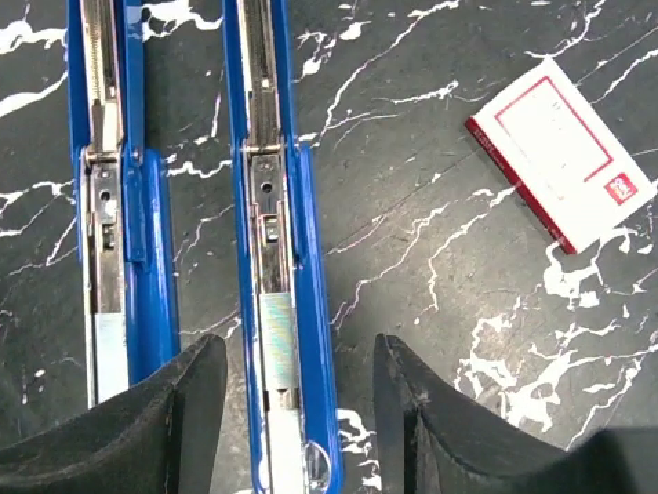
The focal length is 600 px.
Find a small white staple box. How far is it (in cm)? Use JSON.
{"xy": [577, 177], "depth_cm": 23.1}
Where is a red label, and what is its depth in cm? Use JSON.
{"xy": [621, 191], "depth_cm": 23.0}
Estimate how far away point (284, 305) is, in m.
0.219
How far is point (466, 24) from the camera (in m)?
0.244
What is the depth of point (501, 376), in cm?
24.3
